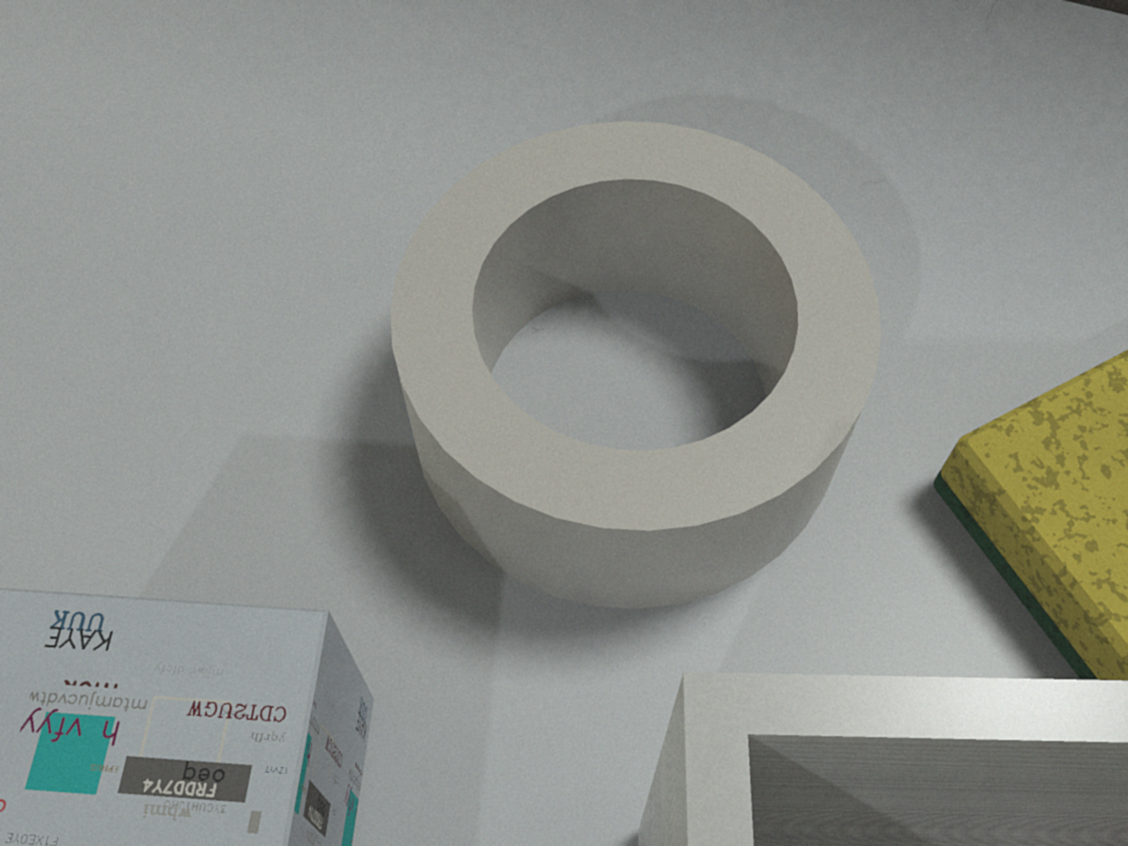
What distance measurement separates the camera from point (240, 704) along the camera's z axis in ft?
0.722

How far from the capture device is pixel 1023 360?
1.078 ft

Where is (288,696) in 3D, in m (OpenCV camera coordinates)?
(-0.051, 0.050, 0.221)

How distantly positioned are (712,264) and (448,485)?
0.094m

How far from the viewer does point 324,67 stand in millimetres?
382

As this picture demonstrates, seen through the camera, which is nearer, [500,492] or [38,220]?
[500,492]

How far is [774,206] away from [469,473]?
0.335 feet

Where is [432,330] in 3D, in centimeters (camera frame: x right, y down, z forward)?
(-3.0, -2.1, 27.7)

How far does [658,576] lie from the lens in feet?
0.908

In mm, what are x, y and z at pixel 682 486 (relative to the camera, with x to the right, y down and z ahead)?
(26, 14, 257)

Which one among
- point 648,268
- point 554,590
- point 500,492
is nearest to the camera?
point 500,492

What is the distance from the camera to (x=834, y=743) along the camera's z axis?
163 millimetres

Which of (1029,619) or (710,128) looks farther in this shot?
(710,128)

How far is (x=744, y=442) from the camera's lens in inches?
10.33

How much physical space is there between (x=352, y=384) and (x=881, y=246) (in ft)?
0.513

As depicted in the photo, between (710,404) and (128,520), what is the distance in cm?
15.4

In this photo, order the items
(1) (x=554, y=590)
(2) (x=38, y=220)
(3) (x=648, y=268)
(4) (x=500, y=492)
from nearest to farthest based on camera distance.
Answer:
(4) (x=500, y=492), (1) (x=554, y=590), (3) (x=648, y=268), (2) (x=38, y=220)

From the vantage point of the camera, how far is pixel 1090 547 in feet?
0.904

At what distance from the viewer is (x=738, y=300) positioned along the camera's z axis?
0.319m

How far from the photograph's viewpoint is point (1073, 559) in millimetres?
274

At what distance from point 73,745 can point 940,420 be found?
0.223 meters

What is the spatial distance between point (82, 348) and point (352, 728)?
0.467 ft

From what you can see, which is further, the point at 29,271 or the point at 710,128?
the point at 710,128
